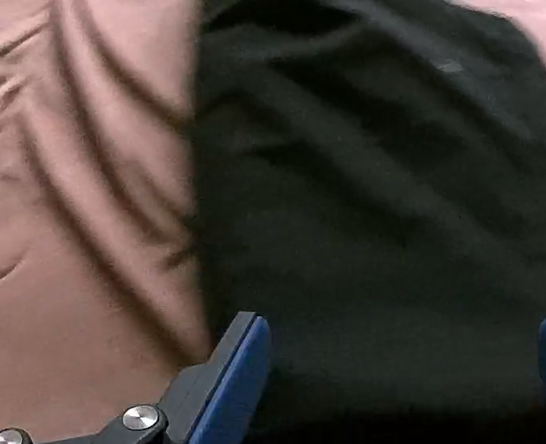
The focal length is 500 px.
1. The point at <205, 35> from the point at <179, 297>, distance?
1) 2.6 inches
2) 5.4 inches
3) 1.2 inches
2
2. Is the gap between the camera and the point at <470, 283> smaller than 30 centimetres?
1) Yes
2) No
1
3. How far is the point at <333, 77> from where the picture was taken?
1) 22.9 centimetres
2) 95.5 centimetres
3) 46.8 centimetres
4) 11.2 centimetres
1
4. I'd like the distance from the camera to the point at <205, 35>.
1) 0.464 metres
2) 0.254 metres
2
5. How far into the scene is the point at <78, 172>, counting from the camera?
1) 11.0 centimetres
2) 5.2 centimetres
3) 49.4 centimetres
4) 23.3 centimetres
4
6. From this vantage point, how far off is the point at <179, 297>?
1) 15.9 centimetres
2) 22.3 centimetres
2
